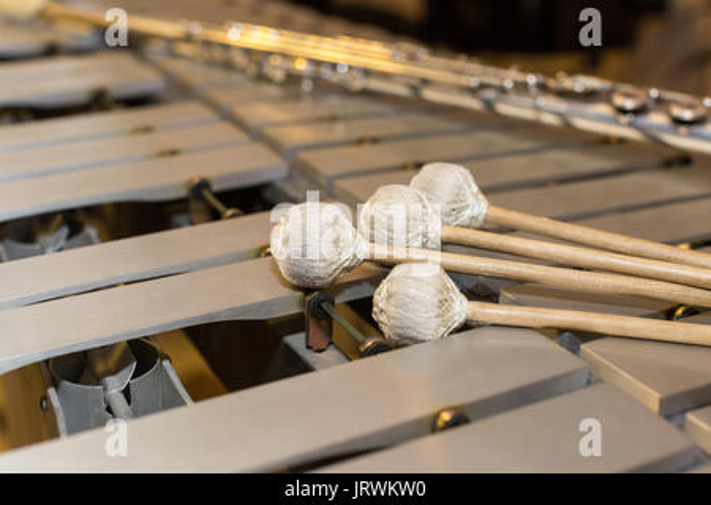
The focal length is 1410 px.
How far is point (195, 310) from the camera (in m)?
0.526
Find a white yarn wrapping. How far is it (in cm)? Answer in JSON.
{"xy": [316, 245], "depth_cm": 50.8}
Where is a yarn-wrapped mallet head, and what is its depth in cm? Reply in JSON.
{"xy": [417, 305], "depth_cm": 49.6}
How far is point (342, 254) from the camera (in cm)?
51.3
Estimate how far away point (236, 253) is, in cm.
58.0
